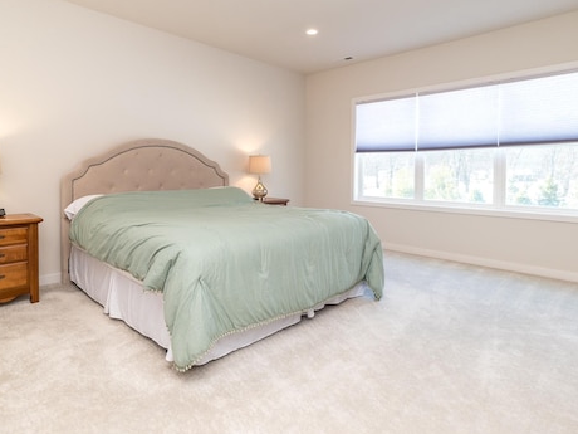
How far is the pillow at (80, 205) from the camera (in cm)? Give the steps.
Endpoints: (68, 219), (100, 194)
Actual size ≈ 37.3 cm
Size in the image = sqrt((100 - 68)^2 + (219 - 194)^2) = 41 px
Focal length ≈ 360 px
Depth = focal length * actual size / size in the image = 360 * 37.3 / 41 = 327.5 cm
